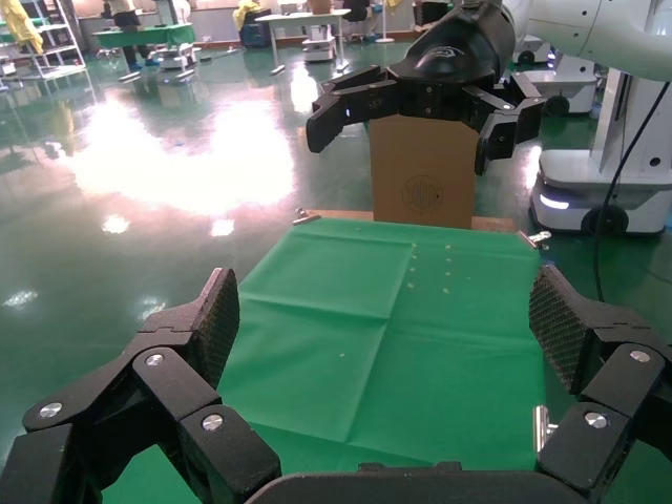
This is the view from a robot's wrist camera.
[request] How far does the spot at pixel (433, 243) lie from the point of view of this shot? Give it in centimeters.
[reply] 103.8 centimeters
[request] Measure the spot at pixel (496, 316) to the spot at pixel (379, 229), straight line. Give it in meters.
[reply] 0.366 meters
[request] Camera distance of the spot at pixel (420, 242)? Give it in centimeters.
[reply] 103.8 centimeters
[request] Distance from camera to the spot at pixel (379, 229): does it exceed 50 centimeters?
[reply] yep
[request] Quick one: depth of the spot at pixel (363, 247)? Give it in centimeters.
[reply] 102.4 centimeters
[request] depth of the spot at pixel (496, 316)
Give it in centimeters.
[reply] 82.3 centimeters
